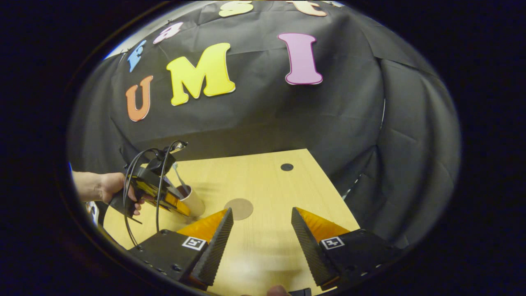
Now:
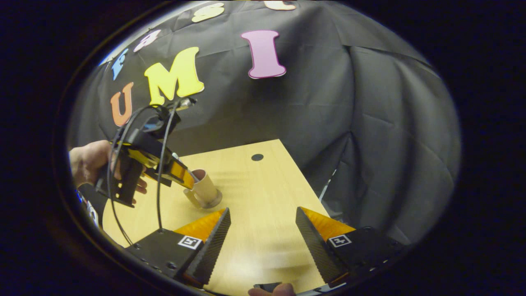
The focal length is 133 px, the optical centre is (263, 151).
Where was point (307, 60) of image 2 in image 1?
[342, 70]
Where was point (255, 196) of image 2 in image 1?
[288, 209]
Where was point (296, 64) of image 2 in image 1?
[331, 73]
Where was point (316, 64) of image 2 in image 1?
[350, 75]
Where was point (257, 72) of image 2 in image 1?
[293, 78]
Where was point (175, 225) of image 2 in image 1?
hidden
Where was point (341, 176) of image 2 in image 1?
[361, 188]
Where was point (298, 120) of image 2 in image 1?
[329, 131]
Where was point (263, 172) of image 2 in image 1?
[293, 183]
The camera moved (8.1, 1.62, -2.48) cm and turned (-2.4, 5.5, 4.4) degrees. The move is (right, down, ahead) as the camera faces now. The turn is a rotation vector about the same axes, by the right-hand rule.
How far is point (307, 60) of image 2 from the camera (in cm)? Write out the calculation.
In image 1: (342, 70)
Lens distortion: too large to triangulate
Estimated depth ≈ 45.2 cm
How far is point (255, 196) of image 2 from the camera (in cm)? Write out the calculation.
In image 1: (288, 209)
Lens distortion: too large to triangulate
Estimated depth ≈ 40.3 cm
